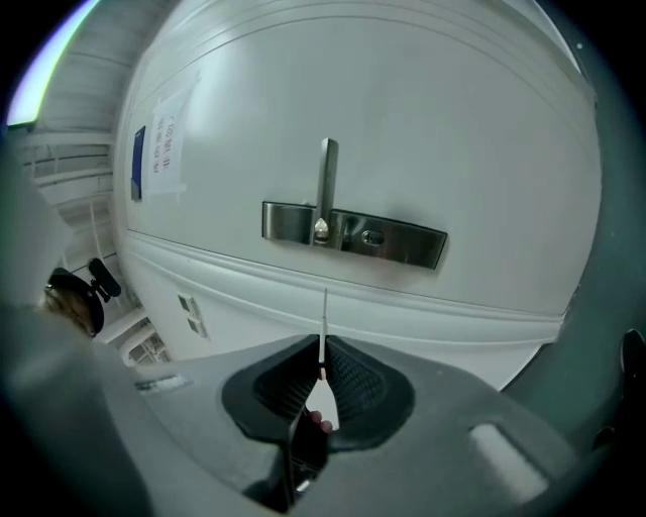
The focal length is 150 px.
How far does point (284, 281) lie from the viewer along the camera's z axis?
0.292 m

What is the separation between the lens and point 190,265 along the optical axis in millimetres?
330

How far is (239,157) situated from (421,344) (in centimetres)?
50.9

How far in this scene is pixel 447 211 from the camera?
0.650ft

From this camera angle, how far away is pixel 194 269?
32.7 centimetres

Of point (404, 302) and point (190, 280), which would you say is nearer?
point (404, 302)

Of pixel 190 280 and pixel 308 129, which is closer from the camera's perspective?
pixel 308 129

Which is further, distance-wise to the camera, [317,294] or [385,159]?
[317,294]

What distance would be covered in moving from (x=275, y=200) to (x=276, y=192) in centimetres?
1.4

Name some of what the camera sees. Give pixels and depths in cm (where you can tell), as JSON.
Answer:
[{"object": "key", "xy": [324, 321]}, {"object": "paper notice", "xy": [162, 146]}, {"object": "lock plate", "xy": [353, 234], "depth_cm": 23.1}]

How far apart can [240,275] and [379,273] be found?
0.922 feet

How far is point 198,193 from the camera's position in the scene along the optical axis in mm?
271

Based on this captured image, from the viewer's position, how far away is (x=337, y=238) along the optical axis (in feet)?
0.782

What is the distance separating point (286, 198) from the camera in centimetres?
24.1

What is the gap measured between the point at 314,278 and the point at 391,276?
0.138m

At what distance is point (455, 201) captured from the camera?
0.189 metres

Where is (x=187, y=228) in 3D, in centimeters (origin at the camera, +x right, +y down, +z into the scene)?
(-34.9, -7.3, 31.2)

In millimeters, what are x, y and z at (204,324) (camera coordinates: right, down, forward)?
(-415, 235, 428)
